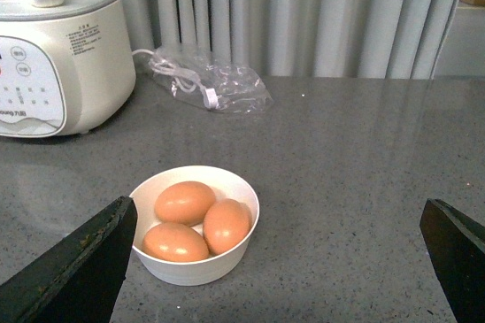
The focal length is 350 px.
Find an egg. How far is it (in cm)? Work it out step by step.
Location: (185, 202)
Endpoints: (158, 198), (209, 206)
Apparent size = sqrt((209 - 158)^2 + (206 - 198)^2) = 52 px
Actual size: about 4.9 cm
Depth = focal length * actual size / apparent size = 350 * 4.9 / 52 = 33.0 cm
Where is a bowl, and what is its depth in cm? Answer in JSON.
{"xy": [227, 184], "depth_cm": 35.0}
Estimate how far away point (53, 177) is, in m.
0.41
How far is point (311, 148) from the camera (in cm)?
47.2
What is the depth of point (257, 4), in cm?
64.1
